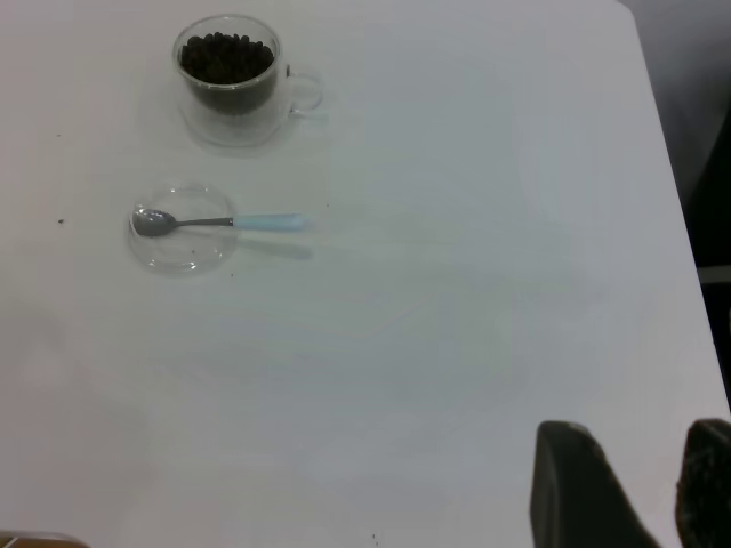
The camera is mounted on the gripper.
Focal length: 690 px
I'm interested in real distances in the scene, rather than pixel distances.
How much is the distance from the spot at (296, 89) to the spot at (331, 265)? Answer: 20 centimetres
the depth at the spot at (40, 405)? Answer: 48 centimetres
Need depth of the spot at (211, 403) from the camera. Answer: 49 centimetres
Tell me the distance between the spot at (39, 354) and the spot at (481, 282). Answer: 33 centimetres
